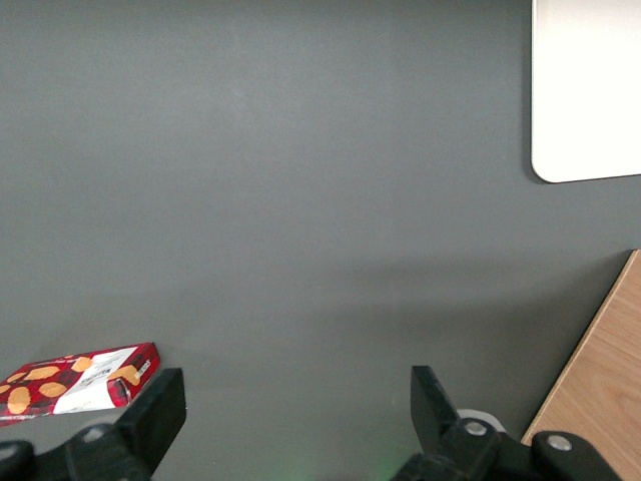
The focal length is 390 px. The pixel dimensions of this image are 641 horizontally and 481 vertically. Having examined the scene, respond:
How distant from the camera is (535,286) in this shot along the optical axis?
1.892 ft

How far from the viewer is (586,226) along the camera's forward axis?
55.5cm

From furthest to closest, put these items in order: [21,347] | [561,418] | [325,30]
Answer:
[21,347] > [561,418] > [325,30]

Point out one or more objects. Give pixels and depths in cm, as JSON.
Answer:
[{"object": "tray", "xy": [585, 91], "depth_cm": 51.4}, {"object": "red cookie box", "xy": [74, 379], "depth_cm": 55.9}]

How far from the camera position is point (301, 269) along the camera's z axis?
0.577 m

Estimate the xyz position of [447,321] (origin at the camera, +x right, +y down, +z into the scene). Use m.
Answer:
(0.189, 0.115, 0.592)

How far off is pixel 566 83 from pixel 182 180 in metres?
0.538

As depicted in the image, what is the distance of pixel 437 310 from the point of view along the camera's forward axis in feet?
1.928

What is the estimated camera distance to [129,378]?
0.542m

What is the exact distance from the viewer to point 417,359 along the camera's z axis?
23.88 inches

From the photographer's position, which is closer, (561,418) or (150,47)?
(150,47)

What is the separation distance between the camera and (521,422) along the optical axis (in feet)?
2.063

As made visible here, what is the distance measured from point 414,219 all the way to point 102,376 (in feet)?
1.613

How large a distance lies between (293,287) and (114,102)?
1.175 ft

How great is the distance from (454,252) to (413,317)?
4.56 inches

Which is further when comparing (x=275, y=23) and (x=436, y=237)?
(x=436, y=237)

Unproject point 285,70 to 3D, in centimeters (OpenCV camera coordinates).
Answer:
(-5.0, -23.3, 51.6)

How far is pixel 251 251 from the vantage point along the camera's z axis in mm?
572
